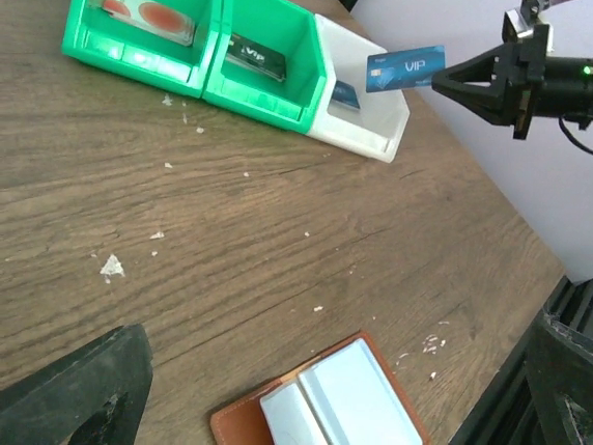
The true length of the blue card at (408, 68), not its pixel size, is 8 cm.
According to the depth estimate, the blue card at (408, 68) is 44 cm from the camera.
